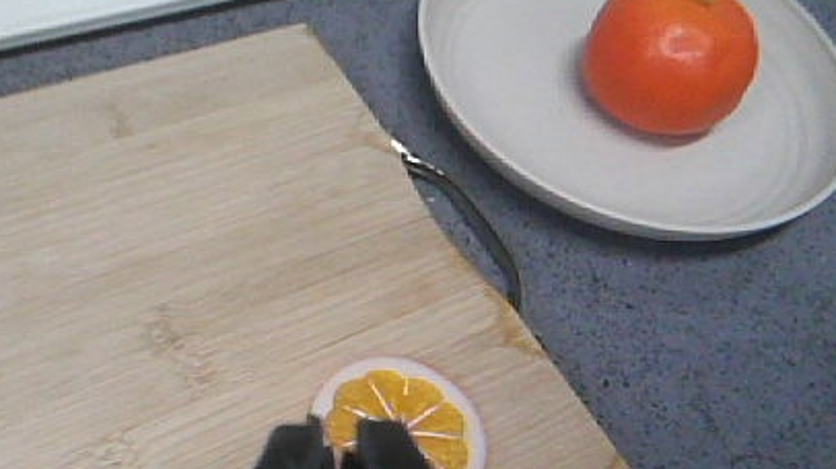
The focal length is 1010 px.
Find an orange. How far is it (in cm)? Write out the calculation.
Location: (672, 42)
Endpoints: (596, 17), (745, 91)
Size in pixels = √((745 − 596)² + (91 − 17)²) = 166 px
Physical size ≈ 6.9 cm
Distance = focal length × physical size ÷ size in pixels = 1010 × 6.9 ÷ 166 = 42.0 cm
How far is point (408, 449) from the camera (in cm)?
11.4
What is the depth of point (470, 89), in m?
0.449
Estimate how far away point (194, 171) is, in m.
0.380
